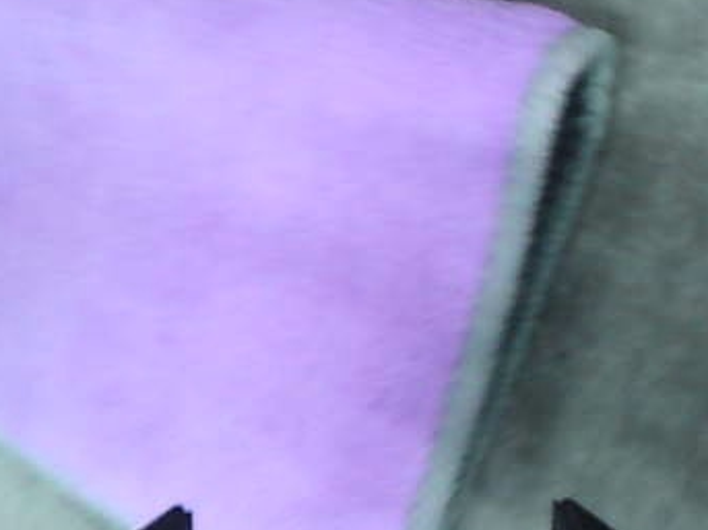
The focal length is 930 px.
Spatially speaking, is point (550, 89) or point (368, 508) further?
point (368, 508)

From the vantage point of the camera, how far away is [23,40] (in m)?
0.22

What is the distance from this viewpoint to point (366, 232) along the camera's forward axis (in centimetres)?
17.0

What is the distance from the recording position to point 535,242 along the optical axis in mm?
160

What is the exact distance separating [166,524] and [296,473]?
0.06 meters

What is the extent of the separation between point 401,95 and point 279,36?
0.03 metres

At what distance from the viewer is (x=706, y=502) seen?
0.469 ft

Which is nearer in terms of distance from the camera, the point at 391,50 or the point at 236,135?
the point at 391,50

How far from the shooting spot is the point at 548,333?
6.36 inches

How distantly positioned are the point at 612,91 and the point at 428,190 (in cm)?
3.5

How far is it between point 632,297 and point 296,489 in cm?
7.3

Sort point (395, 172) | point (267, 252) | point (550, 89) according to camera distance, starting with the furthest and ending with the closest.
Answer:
1. point (267, 252)
2. point (395, 172)
3. point (550, 89)

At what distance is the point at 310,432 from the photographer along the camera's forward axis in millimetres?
176

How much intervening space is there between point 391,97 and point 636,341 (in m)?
0.06

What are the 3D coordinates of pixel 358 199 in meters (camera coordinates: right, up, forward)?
(0.001, 0.012, 0.171)

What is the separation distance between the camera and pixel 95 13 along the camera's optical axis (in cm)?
20.7

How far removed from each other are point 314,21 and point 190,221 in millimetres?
51

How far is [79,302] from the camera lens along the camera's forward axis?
217 mm

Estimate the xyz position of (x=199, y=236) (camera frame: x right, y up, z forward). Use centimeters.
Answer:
(-3.3, 0.6, 19.7)

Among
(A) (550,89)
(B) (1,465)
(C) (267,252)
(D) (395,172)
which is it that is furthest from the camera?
(B) (1,465)

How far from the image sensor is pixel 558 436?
15.8 centimetres

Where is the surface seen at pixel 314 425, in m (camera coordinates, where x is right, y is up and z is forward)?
(-0.007, -0.031, 0.176)
